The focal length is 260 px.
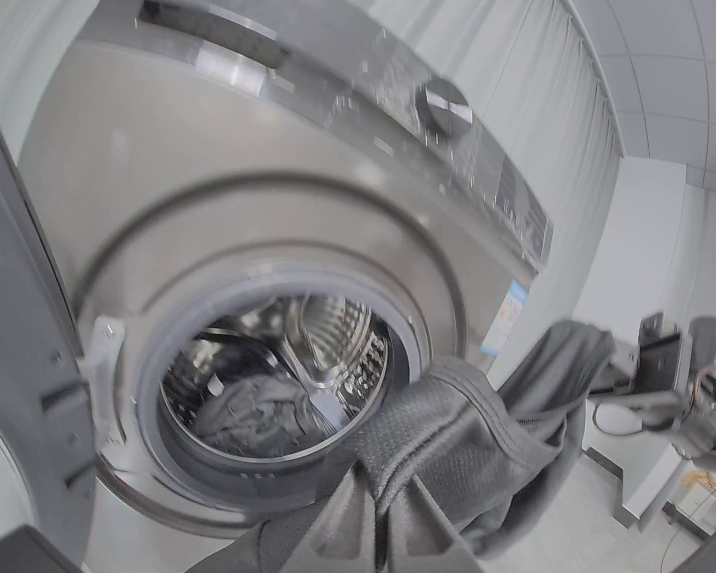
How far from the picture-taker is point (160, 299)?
172mm

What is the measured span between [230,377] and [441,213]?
49.9 cm

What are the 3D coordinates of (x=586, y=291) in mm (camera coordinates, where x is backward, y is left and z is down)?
(-1753, -1964, -19)

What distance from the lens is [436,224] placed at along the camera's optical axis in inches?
9.80

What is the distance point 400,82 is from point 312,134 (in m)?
0.091

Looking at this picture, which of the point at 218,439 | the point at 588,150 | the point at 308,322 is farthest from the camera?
the point at 588,150

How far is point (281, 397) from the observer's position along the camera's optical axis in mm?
401

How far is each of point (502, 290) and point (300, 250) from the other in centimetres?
27.8

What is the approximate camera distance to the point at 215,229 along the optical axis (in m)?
0.179

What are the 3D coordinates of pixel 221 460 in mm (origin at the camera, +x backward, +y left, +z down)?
(-284, 193, 233)

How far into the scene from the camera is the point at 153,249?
0.530 feet

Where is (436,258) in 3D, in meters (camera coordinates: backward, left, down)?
(-0.270, -0.083, -0.031)

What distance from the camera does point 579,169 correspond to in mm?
1311

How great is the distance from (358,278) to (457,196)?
131 millimetres

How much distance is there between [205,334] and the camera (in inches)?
18.10

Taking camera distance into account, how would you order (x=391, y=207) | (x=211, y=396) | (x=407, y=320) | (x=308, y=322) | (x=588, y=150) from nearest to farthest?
(x=391, y=207), (x=407, y=320), (x=211, y=396), (x=308, y=322), (x=588, y=150)

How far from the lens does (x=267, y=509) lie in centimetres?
25.7

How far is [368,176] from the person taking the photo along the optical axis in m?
0.206

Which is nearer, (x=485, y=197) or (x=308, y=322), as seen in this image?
(x=485, y=197)

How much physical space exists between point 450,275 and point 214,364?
1.555ft

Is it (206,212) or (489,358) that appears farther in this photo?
(489,358)

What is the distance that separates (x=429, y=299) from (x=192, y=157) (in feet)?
0.841

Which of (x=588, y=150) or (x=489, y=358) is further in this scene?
(x=588, y=150)
